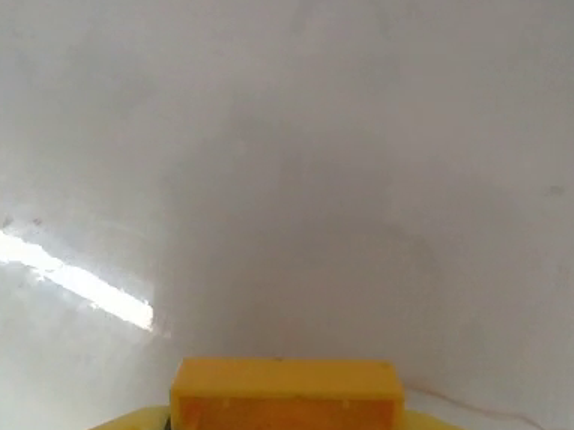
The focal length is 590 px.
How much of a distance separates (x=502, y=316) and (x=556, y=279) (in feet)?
0.038

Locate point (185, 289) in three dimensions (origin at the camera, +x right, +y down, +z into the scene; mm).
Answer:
(-19, 14, 109)

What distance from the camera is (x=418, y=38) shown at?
101 millimetres

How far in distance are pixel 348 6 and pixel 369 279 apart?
0.048 meters

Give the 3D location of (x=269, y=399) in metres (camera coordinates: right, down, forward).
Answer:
(-0.002, 0.025, 0.079)

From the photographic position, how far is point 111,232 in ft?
0.354

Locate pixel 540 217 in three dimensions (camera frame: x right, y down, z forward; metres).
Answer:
(0.045, 0.001, 0.105)

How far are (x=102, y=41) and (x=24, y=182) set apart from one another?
2.9 cm

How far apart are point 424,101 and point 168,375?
0.069 metres

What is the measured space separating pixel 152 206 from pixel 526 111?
6.8 centimetres

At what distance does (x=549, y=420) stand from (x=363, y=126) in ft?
0.217

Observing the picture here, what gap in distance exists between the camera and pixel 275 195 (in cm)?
10.6

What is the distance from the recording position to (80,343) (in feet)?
0.366

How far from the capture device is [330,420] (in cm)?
8.0

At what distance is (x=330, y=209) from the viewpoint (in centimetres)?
10.6

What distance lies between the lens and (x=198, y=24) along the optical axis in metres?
0.101

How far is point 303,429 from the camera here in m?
0.080

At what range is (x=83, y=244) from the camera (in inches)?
4.26
